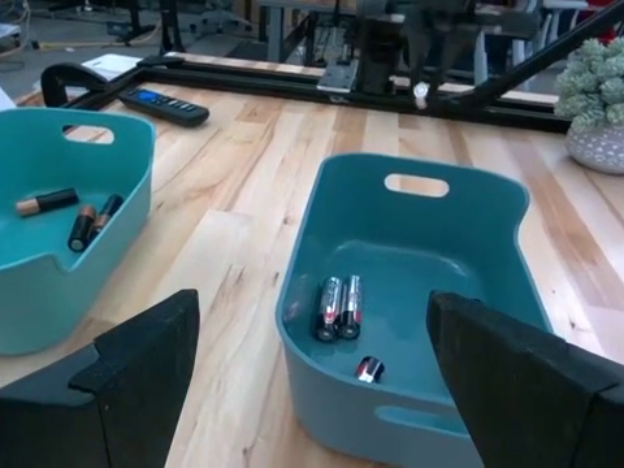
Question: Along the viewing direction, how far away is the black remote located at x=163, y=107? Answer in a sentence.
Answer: The estimated depth of the black remote located at x=163, y=107 from the camera is 53.7 centimeters.

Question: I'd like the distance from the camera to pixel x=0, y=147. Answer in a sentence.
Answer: The distance from the camera to pixel x=0, y=147 is 33.1 centimeters.

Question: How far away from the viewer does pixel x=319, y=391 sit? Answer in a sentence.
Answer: From the viewpoint of this photo, pixel x=319, y=391 is 17.9 centimeters away.

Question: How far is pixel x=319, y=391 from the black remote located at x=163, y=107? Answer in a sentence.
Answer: The 3D distance between pixel x=319, y=391 and the black remote located at x=163, y=107 comes to 47.1 centimeters.

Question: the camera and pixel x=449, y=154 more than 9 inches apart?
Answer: yep

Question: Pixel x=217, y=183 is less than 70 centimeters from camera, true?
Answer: yep

